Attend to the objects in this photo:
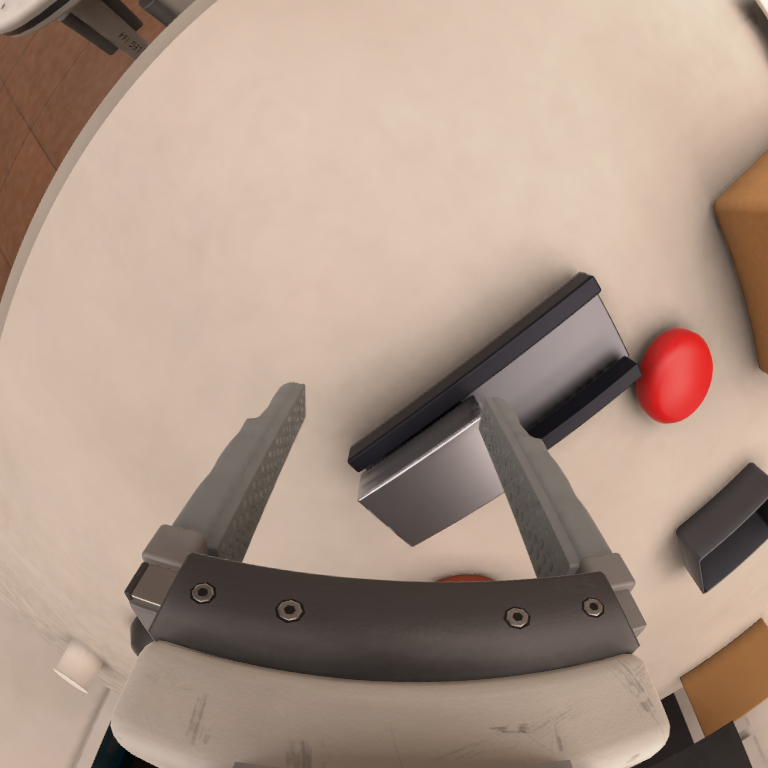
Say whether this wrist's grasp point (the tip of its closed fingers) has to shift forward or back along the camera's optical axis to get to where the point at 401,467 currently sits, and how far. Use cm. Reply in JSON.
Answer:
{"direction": "forward", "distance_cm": 3.7}

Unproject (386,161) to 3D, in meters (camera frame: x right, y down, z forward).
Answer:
(0.002, -0.134, 0.196)

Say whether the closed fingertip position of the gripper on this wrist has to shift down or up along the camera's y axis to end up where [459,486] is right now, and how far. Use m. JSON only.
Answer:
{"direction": "down", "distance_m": 0.049}

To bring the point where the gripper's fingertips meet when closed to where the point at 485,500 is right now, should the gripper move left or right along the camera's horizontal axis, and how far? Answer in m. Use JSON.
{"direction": "right", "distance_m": 0.056}

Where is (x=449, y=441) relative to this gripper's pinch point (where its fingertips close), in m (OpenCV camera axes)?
(0.030, 0.020, 0.026)

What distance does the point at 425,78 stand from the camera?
174 mm

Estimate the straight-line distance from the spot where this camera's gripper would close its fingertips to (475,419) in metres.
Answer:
0.049

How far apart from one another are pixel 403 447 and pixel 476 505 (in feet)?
0.187

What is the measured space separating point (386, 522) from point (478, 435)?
79 mm

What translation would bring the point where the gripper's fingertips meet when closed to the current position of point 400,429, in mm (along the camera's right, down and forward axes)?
(5, 17, 54)

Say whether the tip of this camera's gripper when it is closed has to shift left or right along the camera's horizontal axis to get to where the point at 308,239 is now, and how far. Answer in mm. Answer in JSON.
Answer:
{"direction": "left", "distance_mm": 52}

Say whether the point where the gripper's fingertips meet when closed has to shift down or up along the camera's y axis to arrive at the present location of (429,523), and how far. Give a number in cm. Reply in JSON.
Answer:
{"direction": "down", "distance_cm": 7.5}

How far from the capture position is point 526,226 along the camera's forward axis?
0.680ft

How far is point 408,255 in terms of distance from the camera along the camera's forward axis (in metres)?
0.218

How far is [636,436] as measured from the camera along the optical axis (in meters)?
0.260

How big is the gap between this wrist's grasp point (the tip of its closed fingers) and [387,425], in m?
0.065

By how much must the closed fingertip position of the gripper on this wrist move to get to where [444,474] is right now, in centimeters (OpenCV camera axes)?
(2.9, 4.0, 3.4)

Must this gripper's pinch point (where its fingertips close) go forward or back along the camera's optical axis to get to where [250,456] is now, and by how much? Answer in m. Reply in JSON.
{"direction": "back", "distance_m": 0.062}

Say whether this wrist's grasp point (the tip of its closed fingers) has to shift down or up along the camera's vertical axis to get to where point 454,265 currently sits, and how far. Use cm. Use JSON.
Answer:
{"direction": "up", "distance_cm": 8.4}

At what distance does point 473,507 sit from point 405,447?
56 mm
